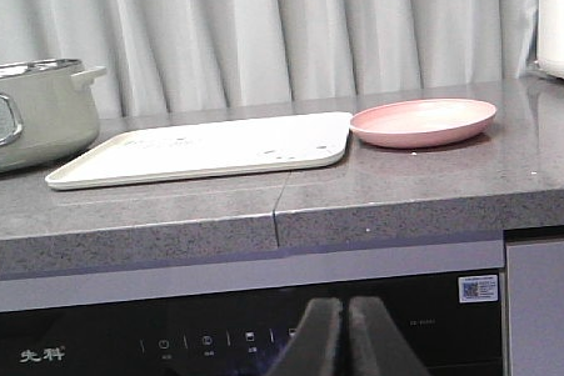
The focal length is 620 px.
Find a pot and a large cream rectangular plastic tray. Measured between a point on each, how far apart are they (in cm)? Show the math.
Pot: at (16, 115), depth ≈ 83.7 cm
Large cream rectangular plastic tray: at (280, 146), depth ≈ 84.8 cm
Gap across the image ≈ 35.4 cm
Depth gap = 84.8 − 83.7 = 1.1 cm
Distance = √(gap across the image² + depth gap²) = √(35.4² + 1.1²) = 35.4 cm
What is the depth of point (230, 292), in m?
0.662
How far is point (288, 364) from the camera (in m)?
0.090
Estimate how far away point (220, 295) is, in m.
0.663
